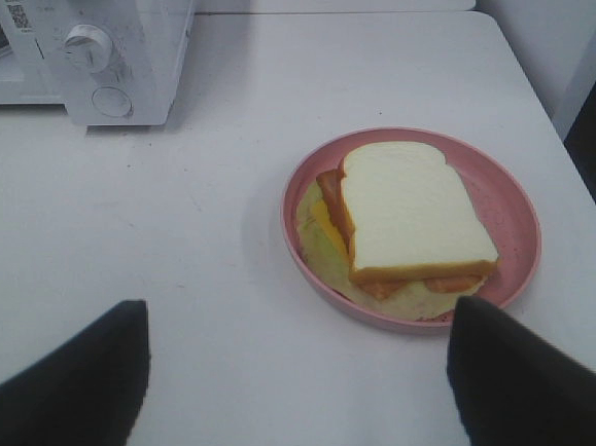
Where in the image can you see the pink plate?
[511,207]

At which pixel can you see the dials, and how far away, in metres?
[90, 47], 0.426 metres

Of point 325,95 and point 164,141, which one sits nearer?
point 164,141

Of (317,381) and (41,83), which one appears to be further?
(41,83)

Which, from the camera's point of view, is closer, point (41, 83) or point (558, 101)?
point (41, 83)

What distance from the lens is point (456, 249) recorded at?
0.380m

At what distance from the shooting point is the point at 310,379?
36.7 centimetres

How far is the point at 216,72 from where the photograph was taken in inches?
23.60

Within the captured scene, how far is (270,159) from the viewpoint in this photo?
50.7cm

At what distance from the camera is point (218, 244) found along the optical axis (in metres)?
0.442

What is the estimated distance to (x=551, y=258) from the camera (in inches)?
17.05

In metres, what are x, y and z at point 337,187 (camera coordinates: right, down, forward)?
(0.033, -0.030, 0.433)

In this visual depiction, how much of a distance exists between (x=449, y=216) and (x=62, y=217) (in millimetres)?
333

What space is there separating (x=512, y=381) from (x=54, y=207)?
458 mm

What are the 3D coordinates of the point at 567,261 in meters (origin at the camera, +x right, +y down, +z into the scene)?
(0.224, 0.032, 0.432)

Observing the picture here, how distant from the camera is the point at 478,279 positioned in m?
0.392

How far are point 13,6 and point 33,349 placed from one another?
0.896ft

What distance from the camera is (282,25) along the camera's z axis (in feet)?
2.183

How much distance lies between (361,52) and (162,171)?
0.292 m
